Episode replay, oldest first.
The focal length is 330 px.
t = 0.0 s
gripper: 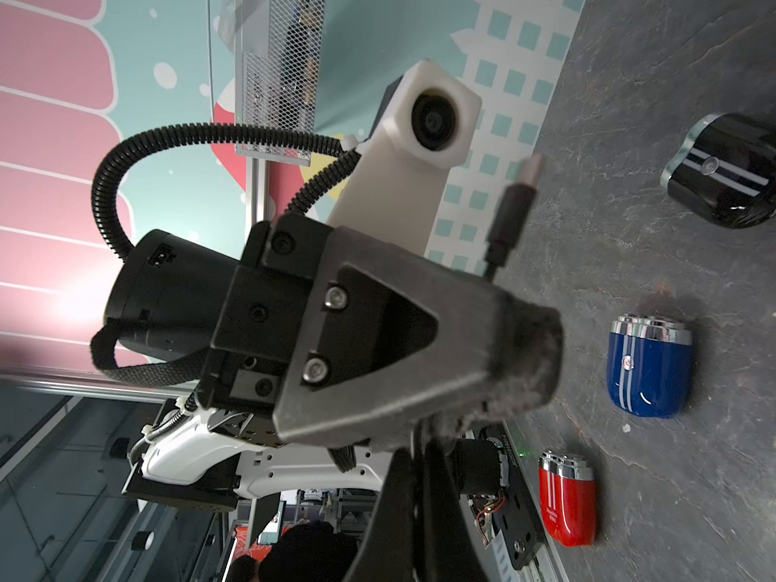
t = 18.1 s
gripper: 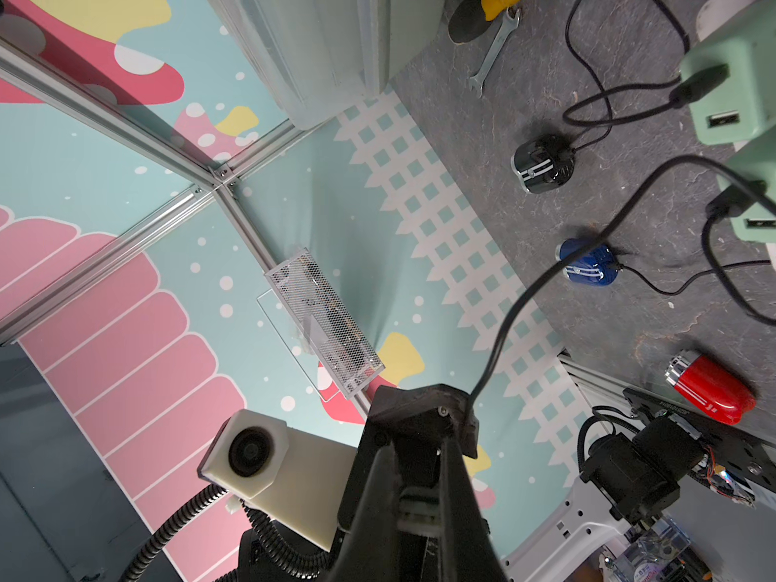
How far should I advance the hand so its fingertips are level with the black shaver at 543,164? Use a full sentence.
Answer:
The forward distance from the fingertips along the gripper's pointing direction to the black shaver at 543,164 is 11.9 inches.
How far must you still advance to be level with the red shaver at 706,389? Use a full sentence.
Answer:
The approach-axis offset between the TCP and the red shaver at 706,389 is 7.6 inches.
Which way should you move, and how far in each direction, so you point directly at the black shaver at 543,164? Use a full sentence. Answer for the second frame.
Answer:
To aim the arm at the black shaver at 543,164, jog it 5.2 inches right and 1.6 inches up.
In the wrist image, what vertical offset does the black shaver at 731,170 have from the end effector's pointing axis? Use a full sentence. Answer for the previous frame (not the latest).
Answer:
Viewed through the wrist-mounted camera, the black shaver at 731,170 is displaced vertically from the gripper's boresight by 2.3 inches up.
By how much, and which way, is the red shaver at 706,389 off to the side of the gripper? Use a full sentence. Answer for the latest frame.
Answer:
Laterally, the red shaver at 706,389 lies away from the gripper tips by 11.5 inches right.
